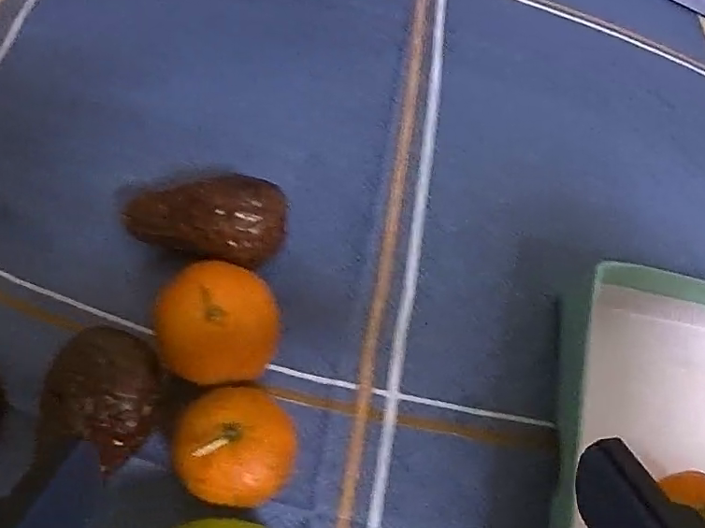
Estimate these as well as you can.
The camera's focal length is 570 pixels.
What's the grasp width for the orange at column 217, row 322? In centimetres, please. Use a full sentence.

The width of the orange at column 217, row 322 is 3.8cm.

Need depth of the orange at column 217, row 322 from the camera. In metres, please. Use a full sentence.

The range from the camera to the orange at column 217, row 322 is 0.163m.

